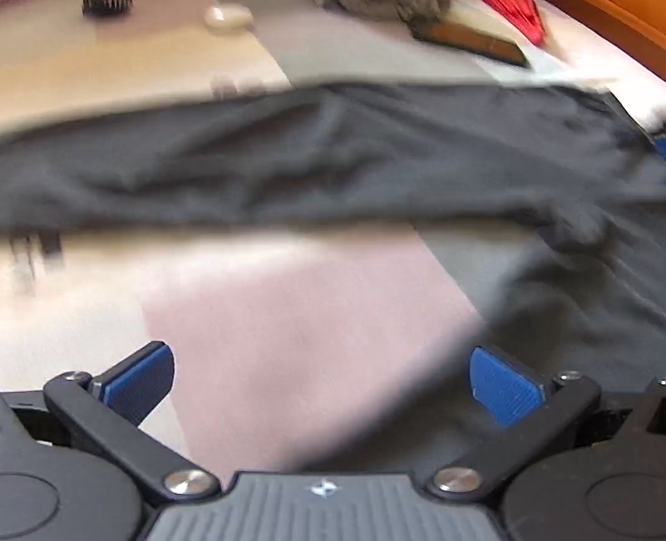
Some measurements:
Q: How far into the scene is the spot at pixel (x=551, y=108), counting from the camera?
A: The depth at the spot at pixel (x=551, y=108) is 43.0 cm.
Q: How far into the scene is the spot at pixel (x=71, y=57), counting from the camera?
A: The depth at the spot at pixel (x=71, y=57) is 39.3 cm.
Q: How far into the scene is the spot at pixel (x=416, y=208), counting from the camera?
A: The depth at the spot at pixel (x=416, y=208) is 29.3 cm.
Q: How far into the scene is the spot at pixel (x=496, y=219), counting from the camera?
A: The depth at the spot at pixel (x=496, y=219) is 30.4 cm.
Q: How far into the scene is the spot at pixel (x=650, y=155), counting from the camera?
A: The depth at the spot at pixel (x=650, y=155) is 39.8 cm.
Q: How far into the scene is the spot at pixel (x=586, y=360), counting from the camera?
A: The depth at the spot at pixel (x=586, y=360) is 23.8 cm.
